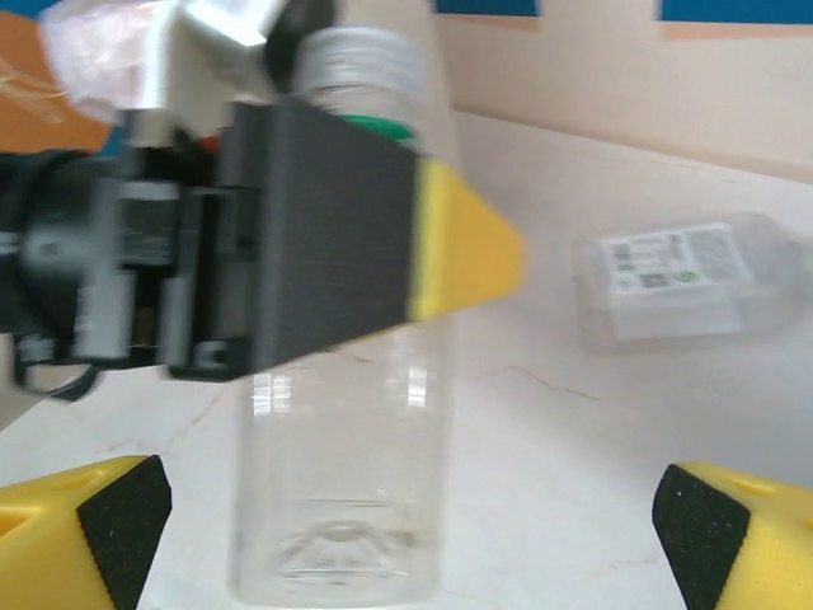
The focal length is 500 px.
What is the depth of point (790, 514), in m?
0.070
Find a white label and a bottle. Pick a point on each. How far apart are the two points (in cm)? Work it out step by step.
White label: pixel (687, 257), depth: about 35.2 cm
Bottle: pixel (704, 282), depth: about 33.5 cm
Difference in the image plane: about 1.9 cm
Depth difference = 35.2 - 33.5 = 1.7 cm
Total distance = sqrt(difference in the image plane^2 + depth difference^2) = sqrt(1.9^2 + 1.7^2) = 2.5 cm
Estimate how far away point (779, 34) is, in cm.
37.8
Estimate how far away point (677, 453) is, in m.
0.316
